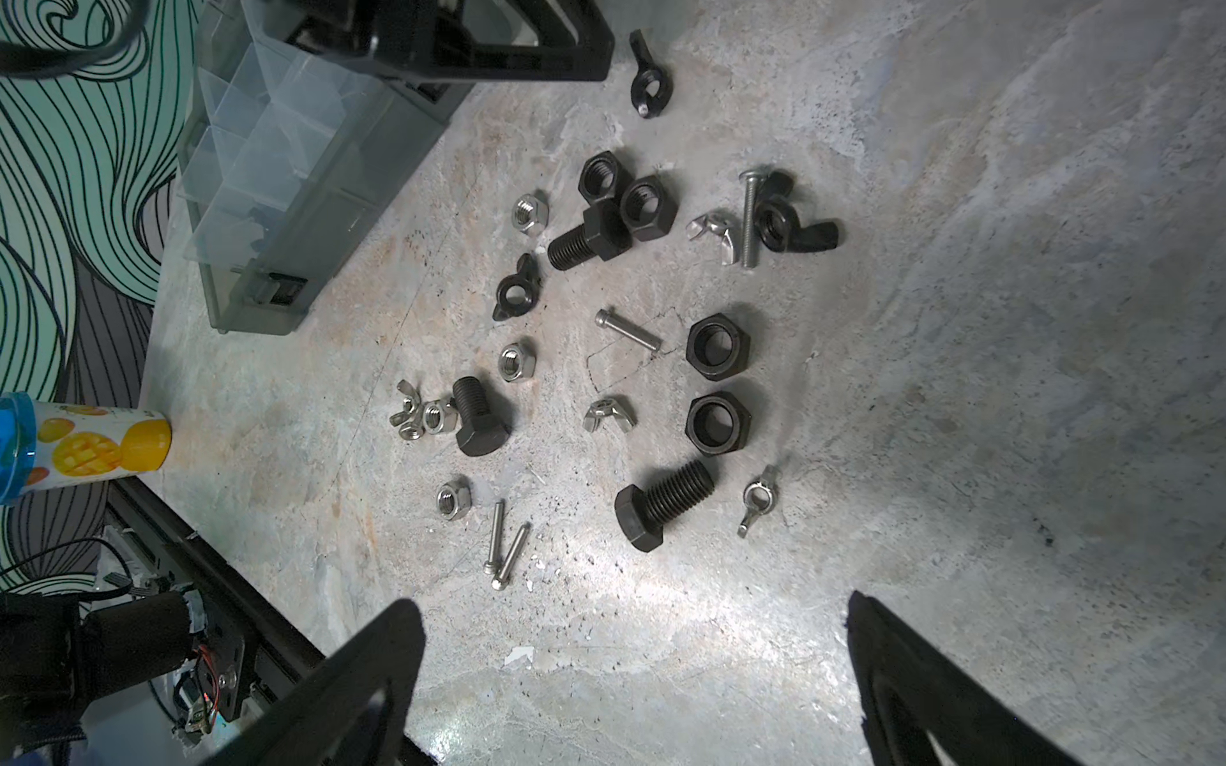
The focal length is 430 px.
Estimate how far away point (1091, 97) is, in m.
0.14
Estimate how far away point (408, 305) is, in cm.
29.4
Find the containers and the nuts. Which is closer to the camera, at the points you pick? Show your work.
Containers: pixel (266, 173), depth: about 30.7 cm
Nuts: pixel (716, 346), depth: about 18.7 cm
Comparison: 18.7 < 30.7
Closer to the camera: nuts
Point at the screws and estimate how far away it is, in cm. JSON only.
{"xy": [662, 509], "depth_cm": 18.0}
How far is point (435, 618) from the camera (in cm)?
26.1
